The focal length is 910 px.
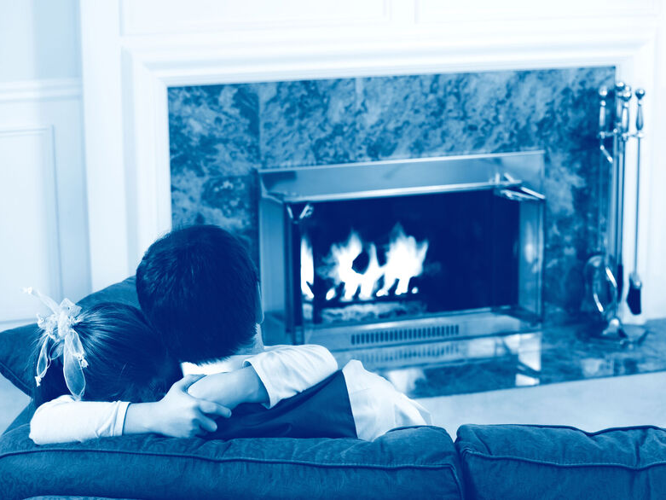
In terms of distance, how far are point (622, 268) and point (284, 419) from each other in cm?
259

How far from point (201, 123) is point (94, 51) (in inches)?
17.7

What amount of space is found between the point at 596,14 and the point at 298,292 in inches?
61.6

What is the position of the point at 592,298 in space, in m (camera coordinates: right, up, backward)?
(1.06, -0.20, -3.72)

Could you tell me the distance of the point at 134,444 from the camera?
4.18ft

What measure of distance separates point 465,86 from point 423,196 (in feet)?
1.50

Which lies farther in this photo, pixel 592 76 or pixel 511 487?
pixel 592 76

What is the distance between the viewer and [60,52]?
3344 mm

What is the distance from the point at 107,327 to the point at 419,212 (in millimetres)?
2312

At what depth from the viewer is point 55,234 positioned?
11.4 feet

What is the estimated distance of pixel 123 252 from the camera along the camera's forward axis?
334 centimetres

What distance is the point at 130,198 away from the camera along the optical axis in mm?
3317

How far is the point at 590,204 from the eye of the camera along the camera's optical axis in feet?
12.2

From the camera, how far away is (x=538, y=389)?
3.16 metres

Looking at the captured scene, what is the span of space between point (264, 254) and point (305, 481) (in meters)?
2.29

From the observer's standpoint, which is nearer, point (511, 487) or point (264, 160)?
point (511, 487)

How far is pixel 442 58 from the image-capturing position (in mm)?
3412

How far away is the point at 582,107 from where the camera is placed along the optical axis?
3.63 metres

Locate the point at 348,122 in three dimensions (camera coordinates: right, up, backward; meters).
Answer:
(0.06, 0.48, -3.44)

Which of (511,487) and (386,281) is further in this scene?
(386,281)

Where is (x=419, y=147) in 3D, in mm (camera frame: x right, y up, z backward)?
(337, 398, -3518)
